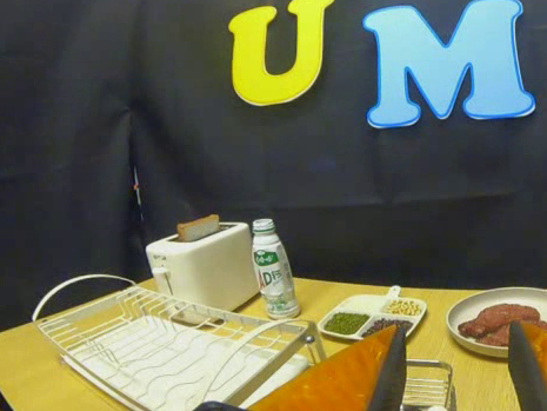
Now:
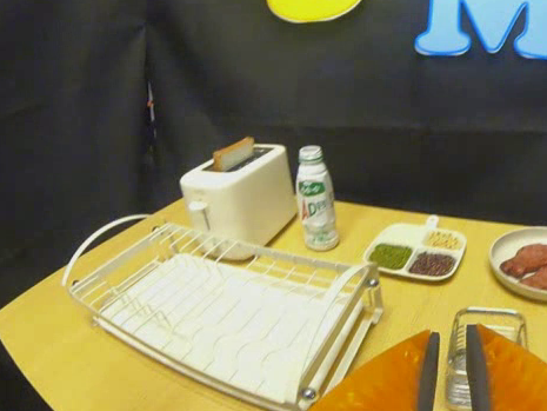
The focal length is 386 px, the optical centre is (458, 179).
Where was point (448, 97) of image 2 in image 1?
[404, 166]
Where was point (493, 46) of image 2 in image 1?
[442, 112]
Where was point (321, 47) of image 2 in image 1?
[284, 130]
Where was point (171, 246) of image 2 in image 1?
[138, 307]
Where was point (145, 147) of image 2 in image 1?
[132, 229]
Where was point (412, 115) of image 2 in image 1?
[372, 188]
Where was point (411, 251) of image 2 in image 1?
[367, 318]
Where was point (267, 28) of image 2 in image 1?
[236, 113]
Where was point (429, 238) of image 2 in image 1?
[389, 306]
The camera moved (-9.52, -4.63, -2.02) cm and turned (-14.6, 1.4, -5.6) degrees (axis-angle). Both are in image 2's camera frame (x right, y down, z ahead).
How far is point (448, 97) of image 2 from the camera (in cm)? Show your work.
In image 1: (404, 166)
Lens distortion: too large to triangulate
Depth by eye: about 76.6 cm
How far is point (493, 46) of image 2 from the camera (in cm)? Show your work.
In image 1: (442, 112)
Lens distortion: too large to triangulate
Depth by eye: about 72.0 cm
